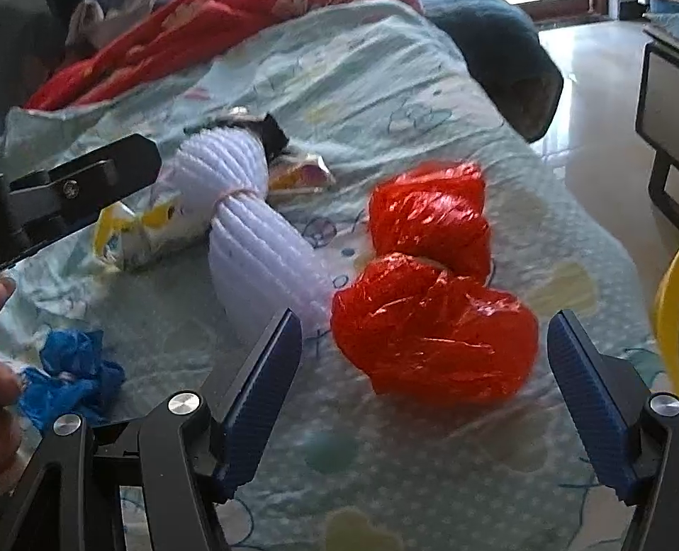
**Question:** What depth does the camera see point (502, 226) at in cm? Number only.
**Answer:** 21.1

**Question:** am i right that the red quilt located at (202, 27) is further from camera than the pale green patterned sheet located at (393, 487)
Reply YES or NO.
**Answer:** YES

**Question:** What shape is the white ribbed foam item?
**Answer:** It is long and pinched in at a band, flaring out on both sides like an hourglass.

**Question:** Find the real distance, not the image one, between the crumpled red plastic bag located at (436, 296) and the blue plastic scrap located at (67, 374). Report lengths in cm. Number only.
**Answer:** 21.0

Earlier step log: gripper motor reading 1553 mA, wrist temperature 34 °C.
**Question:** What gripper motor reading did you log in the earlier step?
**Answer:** The gripper motor reading was 1553 mA.

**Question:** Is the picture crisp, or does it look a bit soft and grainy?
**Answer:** It looks a bit soft and grainy.

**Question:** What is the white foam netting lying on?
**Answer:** It is lying on a pale, patterned cloth.

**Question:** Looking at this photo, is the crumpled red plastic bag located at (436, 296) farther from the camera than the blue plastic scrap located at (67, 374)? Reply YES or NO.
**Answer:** NO

